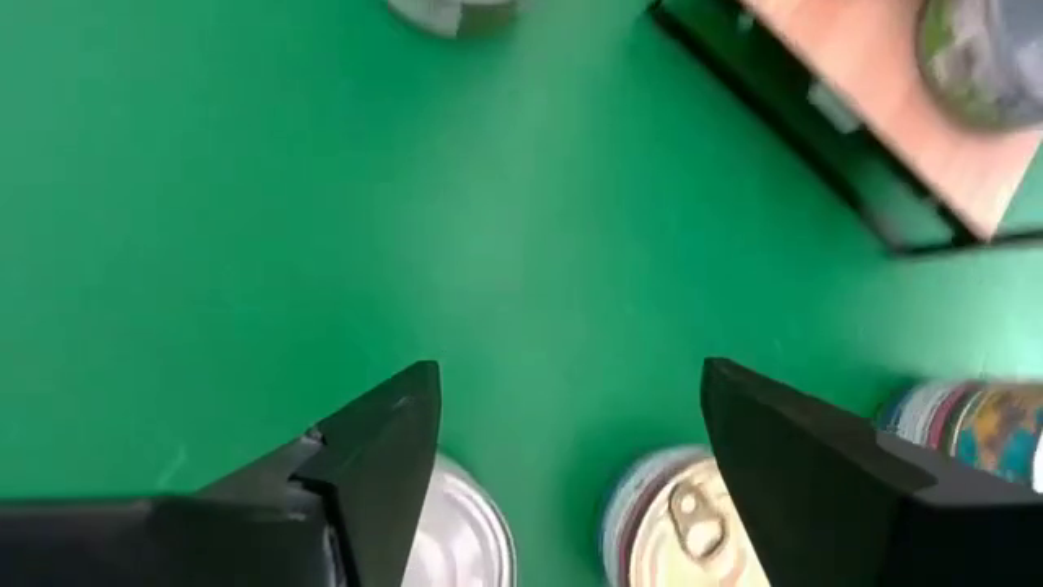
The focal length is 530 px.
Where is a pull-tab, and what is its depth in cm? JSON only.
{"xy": [696, 519], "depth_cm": 20.2}
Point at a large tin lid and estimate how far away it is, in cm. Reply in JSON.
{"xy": [462, 555], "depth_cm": 18.8}
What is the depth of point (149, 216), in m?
0.20
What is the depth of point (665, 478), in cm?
20.6
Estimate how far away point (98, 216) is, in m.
0.20
